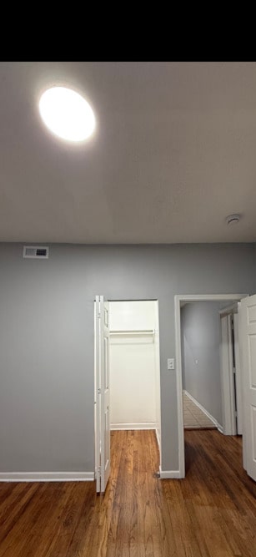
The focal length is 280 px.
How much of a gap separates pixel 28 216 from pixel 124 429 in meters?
3.57

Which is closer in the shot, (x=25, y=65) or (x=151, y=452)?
(x=25, y=65)

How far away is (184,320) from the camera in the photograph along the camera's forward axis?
7.28 m

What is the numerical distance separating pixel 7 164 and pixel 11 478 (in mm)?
2838

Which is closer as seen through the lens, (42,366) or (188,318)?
(42,366)

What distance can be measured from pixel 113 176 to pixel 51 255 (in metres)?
1.44

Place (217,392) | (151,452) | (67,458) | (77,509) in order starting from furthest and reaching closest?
1. (217,392)
2. (151,452)
3. (67,458)
4. (77,509)

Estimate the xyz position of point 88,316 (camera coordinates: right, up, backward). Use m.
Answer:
(-0.42, -0.41, -3.00)

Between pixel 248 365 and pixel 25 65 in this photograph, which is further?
pixel 248 365

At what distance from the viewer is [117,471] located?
275cm

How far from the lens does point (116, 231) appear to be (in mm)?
2836

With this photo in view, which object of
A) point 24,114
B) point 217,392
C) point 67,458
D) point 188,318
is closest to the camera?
point 24,114

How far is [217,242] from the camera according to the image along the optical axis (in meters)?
3.12

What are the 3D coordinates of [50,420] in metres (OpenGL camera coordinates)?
(-0.82, -1.48, -2.75)

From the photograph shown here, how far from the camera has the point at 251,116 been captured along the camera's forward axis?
1.53 metres

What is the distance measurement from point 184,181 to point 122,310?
2996 millimetres

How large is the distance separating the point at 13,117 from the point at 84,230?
1.33 m

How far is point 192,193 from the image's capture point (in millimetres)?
2194

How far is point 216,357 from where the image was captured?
181 inches

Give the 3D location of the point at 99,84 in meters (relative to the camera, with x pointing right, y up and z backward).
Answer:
(-0.11, 0.78, -1.37)

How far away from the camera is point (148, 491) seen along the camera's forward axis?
226 centimetres

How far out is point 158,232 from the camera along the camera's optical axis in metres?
2.86

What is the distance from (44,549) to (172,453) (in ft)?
4.72
